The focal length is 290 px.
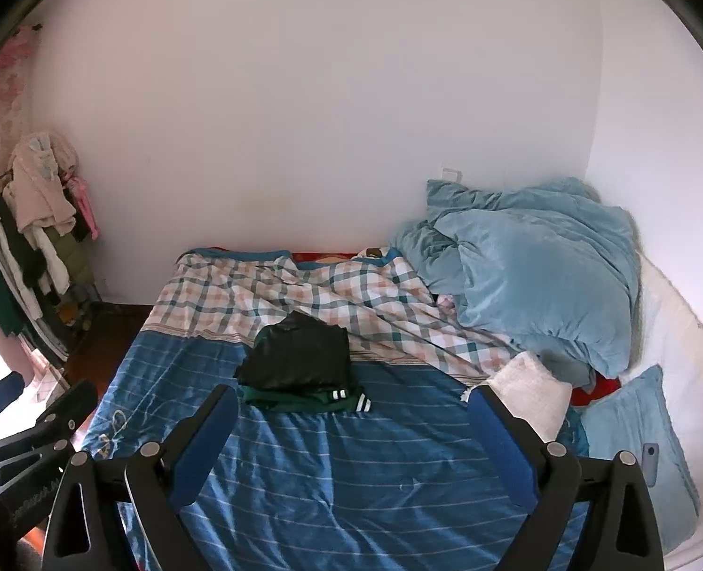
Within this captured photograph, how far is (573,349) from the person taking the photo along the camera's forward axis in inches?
38.42

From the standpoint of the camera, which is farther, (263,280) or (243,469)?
(263,280)

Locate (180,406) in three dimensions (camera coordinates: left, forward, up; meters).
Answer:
(0.577, 0.791, -0.398)

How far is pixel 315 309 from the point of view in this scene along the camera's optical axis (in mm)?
1165

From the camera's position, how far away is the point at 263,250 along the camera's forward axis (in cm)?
142.5

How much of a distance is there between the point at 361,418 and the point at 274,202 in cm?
98.6

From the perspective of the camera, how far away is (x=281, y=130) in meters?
1.067

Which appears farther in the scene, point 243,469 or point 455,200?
point 455,200

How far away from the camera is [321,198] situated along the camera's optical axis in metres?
1.261

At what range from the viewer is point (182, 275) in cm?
128.3

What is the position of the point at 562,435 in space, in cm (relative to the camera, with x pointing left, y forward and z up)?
(-89.6, 86.0, -61.2)

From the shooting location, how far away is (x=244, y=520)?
1.778 feet

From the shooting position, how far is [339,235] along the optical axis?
137.3 cm

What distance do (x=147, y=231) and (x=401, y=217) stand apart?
4.538 feet

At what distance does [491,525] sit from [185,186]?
1808 millimetres

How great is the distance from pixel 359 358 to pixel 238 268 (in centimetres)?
76.3

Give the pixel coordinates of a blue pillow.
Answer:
[636,433]
